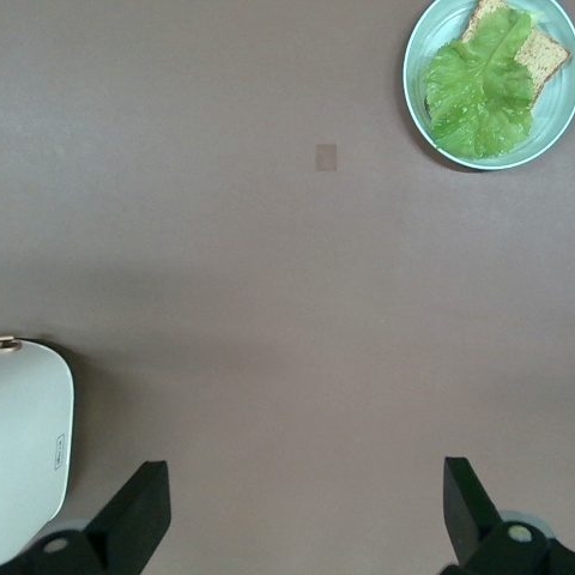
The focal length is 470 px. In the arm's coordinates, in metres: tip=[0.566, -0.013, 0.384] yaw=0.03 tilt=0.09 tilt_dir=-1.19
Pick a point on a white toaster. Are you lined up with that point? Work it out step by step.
White toaster: at (11, 383)
Going straight down, the gripper lands at: (319, 289)
Gap right in the picture ≈ -0.304 m
Gap up in the picture ≈ -0.071 m
Picture right, in the arm's axes = (cos(yaw), sin(yaw)) = (cos(0.03), sin(0.03)) = (1.000, 0.030)
Picture up, in the arm's axes = (-sin(yaw), cos(yaw)) = (-0.030, 1.000)
Move = gap right * picture right + gap up * picture up = -0.304 * (1.000, 0.030) + (-0.071) * (-0.030, 1.000) = (-0.302, -0.080) m
New position = tip + move = (0.566, -0.013) + (-0.302, -0.080) = (0.264, -0.093) m
Length of the move = sqrt((-0.302)^2 + (-0.080)^2) = 0.312 m
Lined up (within 0.02 m)? 0.312 >= 0.02, so no
